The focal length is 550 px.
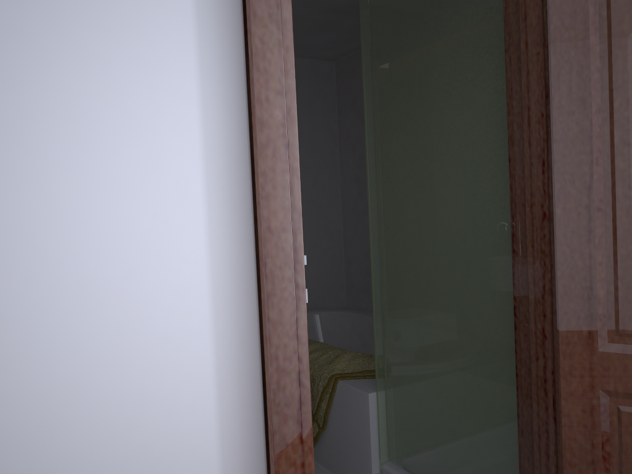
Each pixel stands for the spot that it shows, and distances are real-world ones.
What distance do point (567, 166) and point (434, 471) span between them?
1217mm

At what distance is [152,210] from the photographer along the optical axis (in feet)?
2.89

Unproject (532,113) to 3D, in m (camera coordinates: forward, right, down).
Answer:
(1.36, 0.54, -0.30)

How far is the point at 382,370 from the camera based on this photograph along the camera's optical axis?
85.8 inches

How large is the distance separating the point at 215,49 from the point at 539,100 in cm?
82

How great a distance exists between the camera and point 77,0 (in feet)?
2.69

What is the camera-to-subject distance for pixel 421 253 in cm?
194

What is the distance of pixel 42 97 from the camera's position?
800mm

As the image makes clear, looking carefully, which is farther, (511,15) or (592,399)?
(511,15)

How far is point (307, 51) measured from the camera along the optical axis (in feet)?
12.6

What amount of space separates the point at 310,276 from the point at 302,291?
10.2 ft

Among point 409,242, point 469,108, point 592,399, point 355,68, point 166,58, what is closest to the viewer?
point 166,58

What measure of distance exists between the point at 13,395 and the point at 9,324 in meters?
0.10

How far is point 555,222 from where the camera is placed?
1295mm

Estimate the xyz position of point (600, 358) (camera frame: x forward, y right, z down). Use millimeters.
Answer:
(1257, 654, 280)

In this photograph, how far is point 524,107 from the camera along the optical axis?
1.38 metres

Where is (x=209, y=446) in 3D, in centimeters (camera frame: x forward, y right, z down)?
(93, -18, 36)

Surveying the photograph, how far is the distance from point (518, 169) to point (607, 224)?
0.91ft

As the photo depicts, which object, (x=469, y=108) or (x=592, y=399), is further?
(x=469, y=108)

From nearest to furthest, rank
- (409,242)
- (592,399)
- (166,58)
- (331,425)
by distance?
(166,58), (592,399), (409,242), (331,425)

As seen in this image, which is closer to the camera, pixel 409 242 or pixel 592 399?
pixel 592 399

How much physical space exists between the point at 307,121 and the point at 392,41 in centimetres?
207

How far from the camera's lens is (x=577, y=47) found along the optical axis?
1.25 m
